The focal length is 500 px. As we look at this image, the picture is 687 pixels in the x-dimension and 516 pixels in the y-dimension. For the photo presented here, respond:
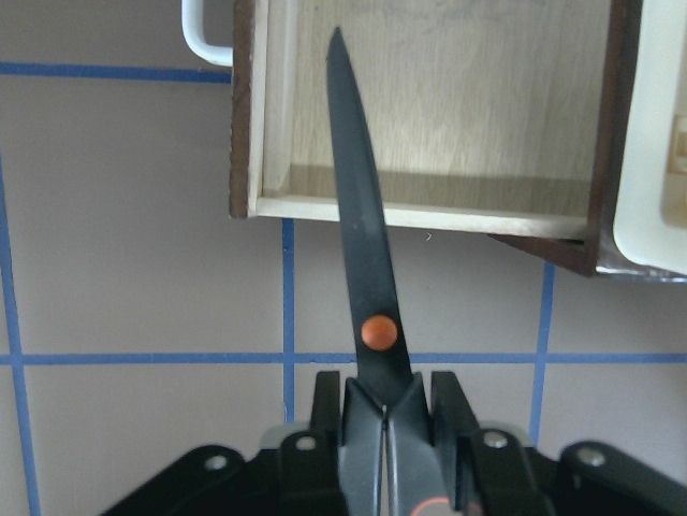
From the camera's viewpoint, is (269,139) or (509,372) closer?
(269,139)

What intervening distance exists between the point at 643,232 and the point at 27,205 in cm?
44.8

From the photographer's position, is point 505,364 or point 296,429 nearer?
point 296,429

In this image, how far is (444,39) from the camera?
11.66 inches

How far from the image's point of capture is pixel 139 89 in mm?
410

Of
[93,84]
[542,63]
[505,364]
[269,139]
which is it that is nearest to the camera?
[269,139]

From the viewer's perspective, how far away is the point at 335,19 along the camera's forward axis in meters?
0.292

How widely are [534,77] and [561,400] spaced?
1.040 ft

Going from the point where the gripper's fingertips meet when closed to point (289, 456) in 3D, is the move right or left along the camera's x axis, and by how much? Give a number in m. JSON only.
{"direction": "left", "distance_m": 0.025}

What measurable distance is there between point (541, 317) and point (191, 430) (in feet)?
1.119

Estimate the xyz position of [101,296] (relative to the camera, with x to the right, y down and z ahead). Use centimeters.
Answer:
(-21.6, 3.4, 43.4)

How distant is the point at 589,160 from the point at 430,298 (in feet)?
0.628

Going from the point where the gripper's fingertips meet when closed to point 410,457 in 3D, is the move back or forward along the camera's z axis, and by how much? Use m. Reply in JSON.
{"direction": "back", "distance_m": 0.023}

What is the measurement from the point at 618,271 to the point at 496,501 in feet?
0.586

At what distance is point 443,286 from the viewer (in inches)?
17.80

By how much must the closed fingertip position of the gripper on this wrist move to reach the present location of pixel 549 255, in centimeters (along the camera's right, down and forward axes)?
(9.9, -5.9, 11.2)

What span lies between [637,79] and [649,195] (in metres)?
0.051

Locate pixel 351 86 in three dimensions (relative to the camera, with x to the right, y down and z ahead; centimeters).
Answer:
(0.1, -4.6, 13.6)

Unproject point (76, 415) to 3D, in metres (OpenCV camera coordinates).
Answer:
(-0.247, 0.144, 0.451)

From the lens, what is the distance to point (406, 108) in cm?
30.0

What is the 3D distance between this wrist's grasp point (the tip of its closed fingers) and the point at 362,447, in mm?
26

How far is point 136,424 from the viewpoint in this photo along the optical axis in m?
0.455

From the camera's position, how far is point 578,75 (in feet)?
0.993

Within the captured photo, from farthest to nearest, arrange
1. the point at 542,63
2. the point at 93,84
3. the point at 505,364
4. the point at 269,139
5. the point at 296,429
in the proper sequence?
the point at 505,364
the point at 93,84
the point at 542,63
the point at 269,139
the point at 296,429

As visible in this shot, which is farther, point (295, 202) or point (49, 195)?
point (49, 195)

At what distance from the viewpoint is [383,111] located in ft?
0.983

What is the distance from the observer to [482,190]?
1.011ft
